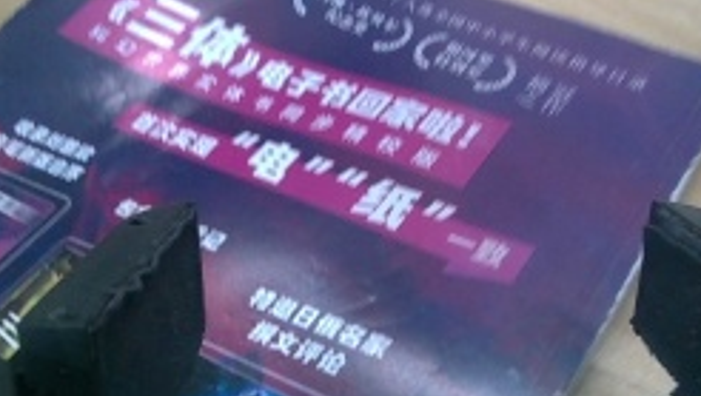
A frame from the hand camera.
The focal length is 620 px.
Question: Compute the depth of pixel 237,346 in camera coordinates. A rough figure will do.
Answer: Somewhere near 0.13 m.

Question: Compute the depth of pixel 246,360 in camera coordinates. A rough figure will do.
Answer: Somewhere near 0.12 m.

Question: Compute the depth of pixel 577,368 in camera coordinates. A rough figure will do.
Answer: Somewhere near 0.11 m.

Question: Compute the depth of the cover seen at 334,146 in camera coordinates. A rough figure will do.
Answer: Somewhere near 0.15 m.

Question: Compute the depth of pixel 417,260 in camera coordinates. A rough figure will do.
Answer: Somewhere near 0.13 m.

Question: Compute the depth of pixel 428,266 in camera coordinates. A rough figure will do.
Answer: Somewhere near 0.13 m.

